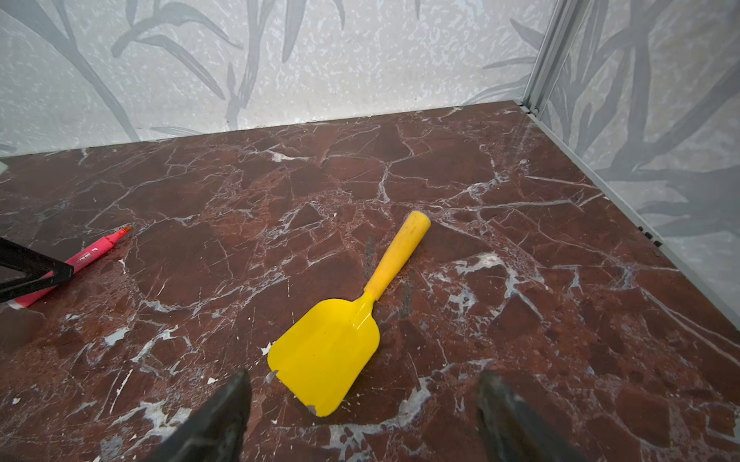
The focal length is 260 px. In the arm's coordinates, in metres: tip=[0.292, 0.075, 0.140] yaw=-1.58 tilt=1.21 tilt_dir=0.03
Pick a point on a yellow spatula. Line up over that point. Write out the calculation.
Yellow spatula: at (320, 355)
Going straight down, the gripper lands at: (376, 436)
Offset right in the picture ≈ -0.044 m
Offset up in the picture ≈ 0.051 m
Picture right, in the arm's axes = (cos(yaw), sin(yaw)) = (cos(-1.58), sin(-1.58)) = (-0.009, -1.000)
Picture up, in the arm's axes = (-sin(yaw), cos(yaw)) = (1.000, -0.009)
Move = offset right · picture right + offset up · picture up = -0.044 · (-0.009, -1.000) + 0.051 · (1.000, -0.009) = (0.051, 0.044) m
Goal = tip + move = (0.292, 0.075) + (0.051, 0.044) = (0.343, 0.119) m
Length of the move = √(0.051² + 0.044²) = 0.067 m
Lined up to begin with (within 0.02 m)? 0.067 ≥ 0.02, so no
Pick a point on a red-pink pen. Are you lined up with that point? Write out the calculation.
Red-pink pen: at (104, 244)
Going straight down, the gripper lands at: (376, 436)
Offset right in the picture ≈ -0.325 m
Offset up in the picture ≈ 0.182 m
Picture right, in the arm's axes = (cos(yaw), sin(yaw)) = (cos(-1.58), sin(-1.58)) = (-0.009, -1.000)
Picture up, in the arm's axes = (-sin(yaw), cos(yaw)) = (1.000, -0.009)
Move = offset right · picture right + offset up · picture up = -0.325 · (-0.009, -1.000) + 0.182 · (1.000, -0.009) = (0.185, 0.323) m
Goal = tip + move = (0.292, 0.075) + (0.185, 0.323) = (0.477, 0.398) m
Length of the move = √(0.185² + 0.323²) = 0.372 m
Lined up (within 0.02 m)? 0.372 ≥ 0.02, so no
